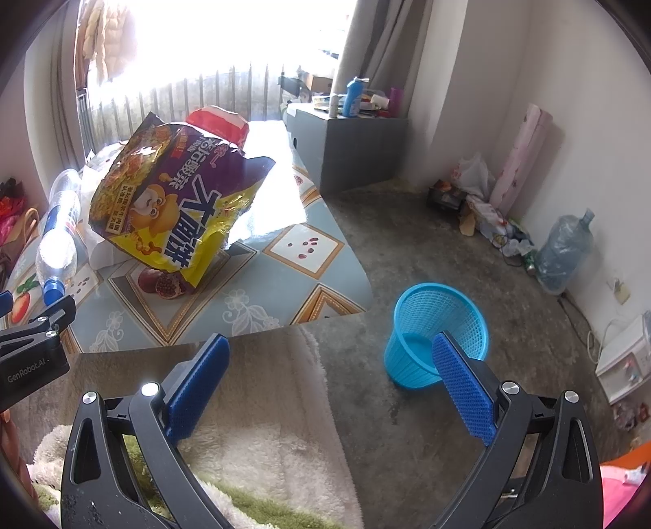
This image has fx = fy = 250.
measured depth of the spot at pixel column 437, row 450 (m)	0.465
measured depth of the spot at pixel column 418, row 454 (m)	0.458
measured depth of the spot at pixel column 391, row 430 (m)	0.499
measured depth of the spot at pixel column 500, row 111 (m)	1.033
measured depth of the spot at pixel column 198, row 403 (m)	0.074
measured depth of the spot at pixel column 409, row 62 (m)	1.037
